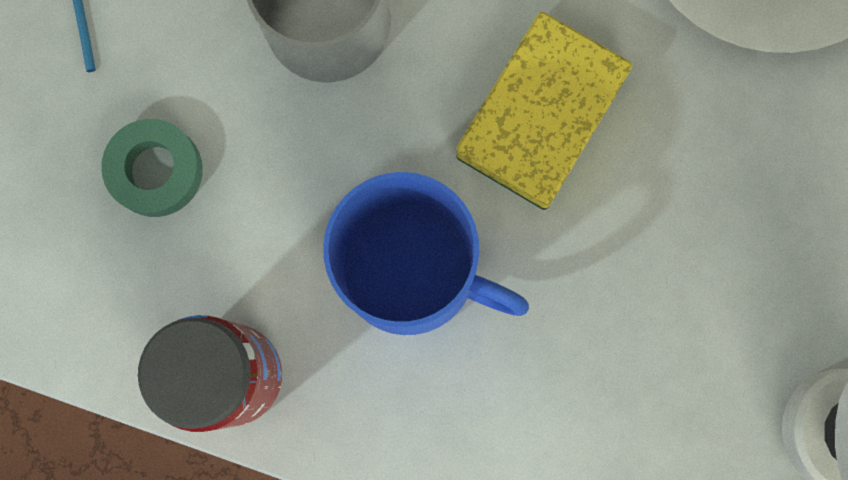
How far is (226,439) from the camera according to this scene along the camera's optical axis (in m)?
0.742

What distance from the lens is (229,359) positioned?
24.64 inches

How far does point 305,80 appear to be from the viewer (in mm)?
771

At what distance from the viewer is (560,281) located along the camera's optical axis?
751 mm

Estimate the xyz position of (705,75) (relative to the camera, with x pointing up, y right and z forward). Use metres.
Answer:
(0.109, 0.186, 0.766)

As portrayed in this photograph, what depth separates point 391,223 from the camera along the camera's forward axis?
75.4cm

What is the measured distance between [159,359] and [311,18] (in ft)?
0.872

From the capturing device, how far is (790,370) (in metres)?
0.741

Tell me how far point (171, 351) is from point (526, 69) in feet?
0.940

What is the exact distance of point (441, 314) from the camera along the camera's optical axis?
646 mm

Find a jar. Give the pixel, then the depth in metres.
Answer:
(208,374), 0.625 metres

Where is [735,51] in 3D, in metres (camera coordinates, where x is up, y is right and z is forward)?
(0.125, 0.206, 0.768)

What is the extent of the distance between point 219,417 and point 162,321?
149 mm

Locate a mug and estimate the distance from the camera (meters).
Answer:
(408, 255), 0.751 meters

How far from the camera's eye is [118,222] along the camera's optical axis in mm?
762

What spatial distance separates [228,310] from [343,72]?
17.1 centimetres
